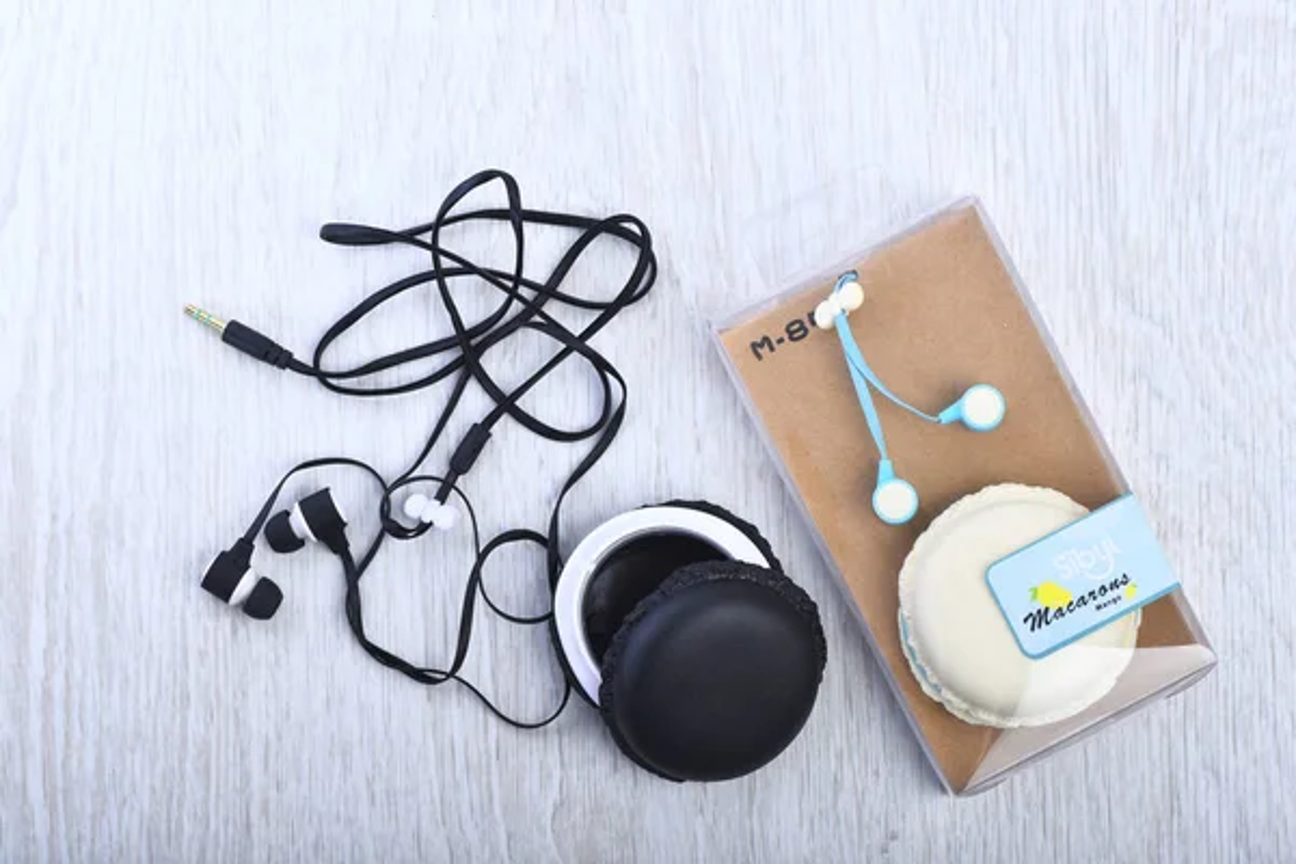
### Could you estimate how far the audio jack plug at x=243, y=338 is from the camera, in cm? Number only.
49.6

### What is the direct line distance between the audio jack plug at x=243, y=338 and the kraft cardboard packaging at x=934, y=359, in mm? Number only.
187

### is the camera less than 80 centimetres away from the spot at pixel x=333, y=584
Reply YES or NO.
YES.

